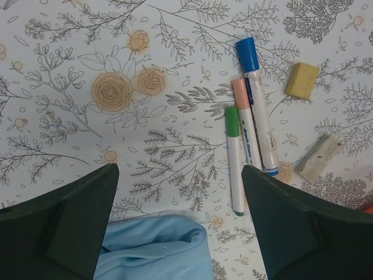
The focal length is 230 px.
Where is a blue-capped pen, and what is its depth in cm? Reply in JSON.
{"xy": [256, 105], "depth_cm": 22.9}
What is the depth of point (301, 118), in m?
0.248
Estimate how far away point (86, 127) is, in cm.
23.2
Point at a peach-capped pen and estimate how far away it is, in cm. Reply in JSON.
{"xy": [245, 125], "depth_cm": 23.6}
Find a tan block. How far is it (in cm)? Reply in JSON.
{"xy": [302, 80], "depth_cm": 22.7}
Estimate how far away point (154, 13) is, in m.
0.214
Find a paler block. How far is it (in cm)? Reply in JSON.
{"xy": [318, 157], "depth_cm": 24.7}
